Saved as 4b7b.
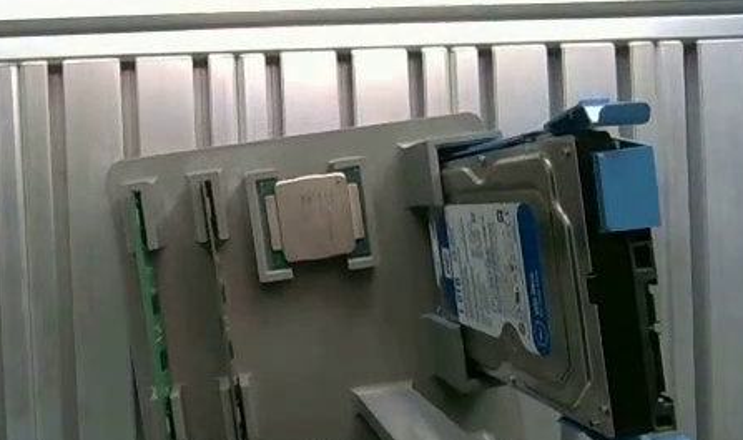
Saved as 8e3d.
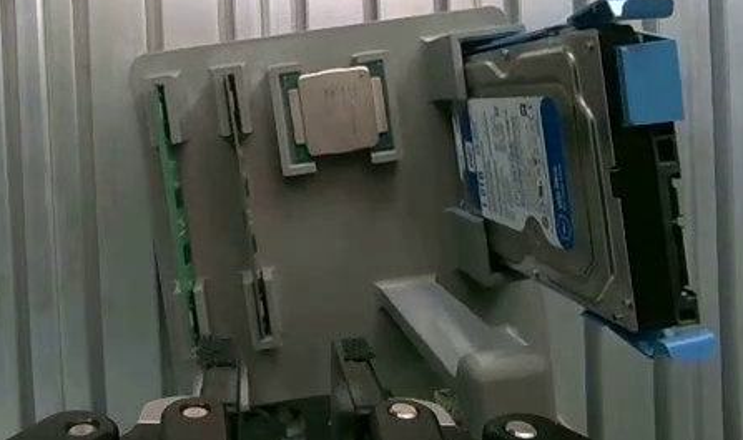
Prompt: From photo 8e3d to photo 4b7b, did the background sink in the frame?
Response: Yes.

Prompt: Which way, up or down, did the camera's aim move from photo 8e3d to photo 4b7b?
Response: Up.

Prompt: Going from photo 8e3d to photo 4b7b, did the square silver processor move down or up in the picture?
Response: Down.

